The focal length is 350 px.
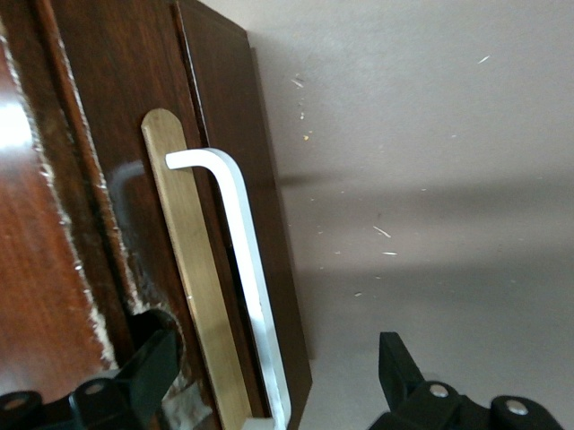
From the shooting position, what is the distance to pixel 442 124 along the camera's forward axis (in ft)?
0.876

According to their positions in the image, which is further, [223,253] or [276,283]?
[276,283]

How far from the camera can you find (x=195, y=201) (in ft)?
0.576

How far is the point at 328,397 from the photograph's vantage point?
1.201 ft

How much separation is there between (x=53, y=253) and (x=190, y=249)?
0.057 meters

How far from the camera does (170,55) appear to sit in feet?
0.587

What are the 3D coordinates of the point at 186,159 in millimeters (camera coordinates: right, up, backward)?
(-48, 27, -159)

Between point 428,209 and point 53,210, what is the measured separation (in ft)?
0.848

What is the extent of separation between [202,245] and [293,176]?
0.151 meters

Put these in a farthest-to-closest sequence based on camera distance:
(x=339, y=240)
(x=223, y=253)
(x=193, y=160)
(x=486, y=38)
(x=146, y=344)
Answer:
1. (x=339, y=240)
2. (x=486, y=38)
3. (x=223, y=253)
4. (x=193, y=160)
5. (x=146, y=344)

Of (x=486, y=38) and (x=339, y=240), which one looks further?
(x=339, y=240)

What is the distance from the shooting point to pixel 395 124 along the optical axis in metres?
0.276

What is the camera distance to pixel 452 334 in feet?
1.019

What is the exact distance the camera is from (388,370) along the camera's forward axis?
13.2 centimetres

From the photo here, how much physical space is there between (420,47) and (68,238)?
0.259 m

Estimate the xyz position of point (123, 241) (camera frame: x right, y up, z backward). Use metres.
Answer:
(-0.063, -0.009, -0.132)

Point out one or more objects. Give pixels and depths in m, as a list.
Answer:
- drawer (223,179): 0.160 m
- white handle (247,269): 0.167 m

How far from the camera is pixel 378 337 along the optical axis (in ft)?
1.089
